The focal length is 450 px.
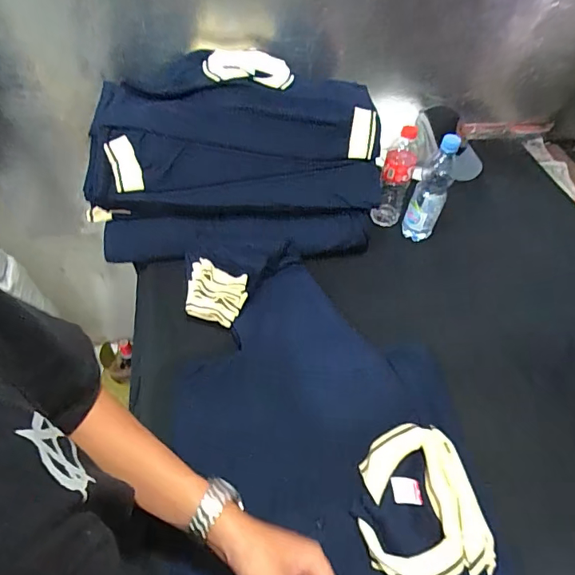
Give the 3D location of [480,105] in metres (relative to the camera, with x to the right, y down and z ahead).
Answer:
(0.516, -0.489, 1.241)

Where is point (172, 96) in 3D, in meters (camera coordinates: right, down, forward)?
(-0.233, -0.388, 0.922)

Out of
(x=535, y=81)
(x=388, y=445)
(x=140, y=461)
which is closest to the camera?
(x=140, y=461)

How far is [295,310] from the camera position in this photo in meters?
0.879

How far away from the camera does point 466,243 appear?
0.975 m

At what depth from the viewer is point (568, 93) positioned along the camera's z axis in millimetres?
1217

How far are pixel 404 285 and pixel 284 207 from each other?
322mm

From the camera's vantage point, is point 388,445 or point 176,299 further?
point 176,299

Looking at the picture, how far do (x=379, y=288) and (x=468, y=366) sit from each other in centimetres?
24.4

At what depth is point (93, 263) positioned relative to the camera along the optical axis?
1.379 m

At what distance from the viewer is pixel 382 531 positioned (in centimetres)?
57.3

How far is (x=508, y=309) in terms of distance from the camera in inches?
38.29

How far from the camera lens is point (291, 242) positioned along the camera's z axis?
954 mm

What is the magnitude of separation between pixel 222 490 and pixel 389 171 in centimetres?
72.2

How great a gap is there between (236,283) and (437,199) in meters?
0.458

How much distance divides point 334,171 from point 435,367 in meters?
0.462

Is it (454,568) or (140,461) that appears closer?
(140,461)

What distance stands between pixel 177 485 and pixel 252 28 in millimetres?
1026

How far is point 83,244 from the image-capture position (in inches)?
52.50

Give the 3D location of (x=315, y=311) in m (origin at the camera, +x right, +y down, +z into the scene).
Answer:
(0.055, 0.047, 0.885)

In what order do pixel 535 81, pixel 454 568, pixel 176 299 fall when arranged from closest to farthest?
pixel 454 568 < pixel 176 299 < pixel 535 81

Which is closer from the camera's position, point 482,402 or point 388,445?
point 388,445

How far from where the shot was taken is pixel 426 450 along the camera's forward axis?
0.629 metres
